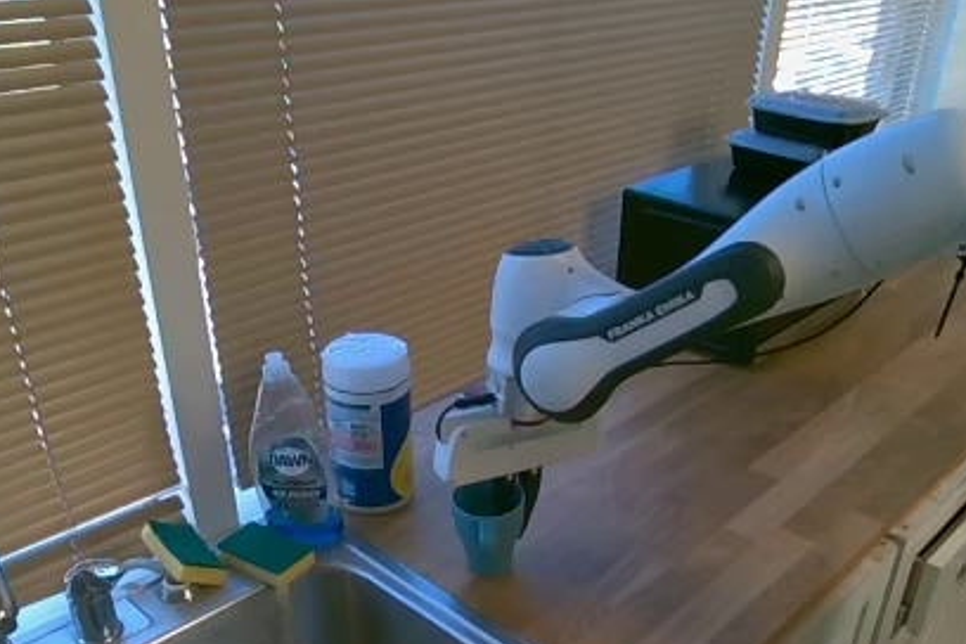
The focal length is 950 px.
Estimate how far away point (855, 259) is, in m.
0.737
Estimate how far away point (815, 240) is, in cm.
74.0
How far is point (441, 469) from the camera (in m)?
1.016
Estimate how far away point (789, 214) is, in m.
0.748
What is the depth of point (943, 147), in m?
0.681
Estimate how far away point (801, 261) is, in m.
0.747
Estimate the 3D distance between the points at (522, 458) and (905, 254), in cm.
44.6
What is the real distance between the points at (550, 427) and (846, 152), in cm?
42.2
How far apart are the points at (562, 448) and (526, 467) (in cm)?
4.6
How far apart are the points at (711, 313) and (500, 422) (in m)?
0.297
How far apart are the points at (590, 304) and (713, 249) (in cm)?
15.0
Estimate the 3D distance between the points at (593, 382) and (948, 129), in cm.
32.5
